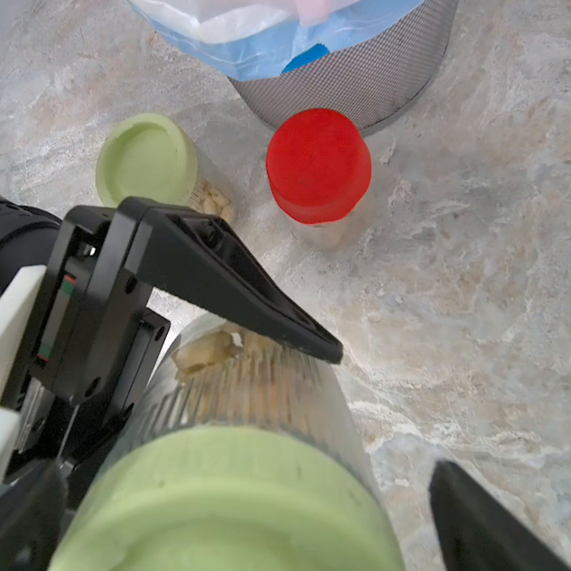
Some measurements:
Which way does the red lid at x=317, y=155 have to go in the picture to reach the pale green lid at x=227, y=521? Up or down? down
left or right: which way does the red lid at x=317, y=155 go to reach the pale green lid at x=227, y=521? left
Does the red lid at x=317, y=155 have a width larger than 9.8 centimeters? (Y/N) N
Quick one: is the red lid at x=317, y=155 closer to the lens than the pale green lid at x=227, y=521, or farther? farther
